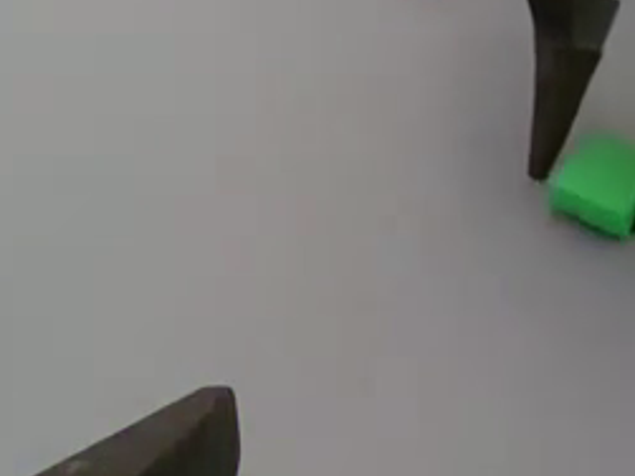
Input: Report the depth difference of pixel x=89, y=26 with respect to pixel x=64, y=439. Answer in a sentence.
Output: It's 5.8 inches deeper.
Input: In this picture, how far from the camera is pixel x=304, y=87? Answer in a sentence.
Output: It's roughly 14.4 inches from the lens.
Input: Pixel x=67, y=451 closer than pixel x=41, y=269?
Output: Yes
Input: What distance is pixel x=347, y=18 from the camera at? Answer in a sentence.
Output: It's about 15.7 inches away.
Input: How far off is pixel x=64, y=439 from pixel x=67, y=451? Answer in a sentence.
Output: It comes to 0.2 inches.
Input: Along the viewing direction, how far away is pixel x=61, y=446? Tell me briefly.
Output: 10.3 inches.
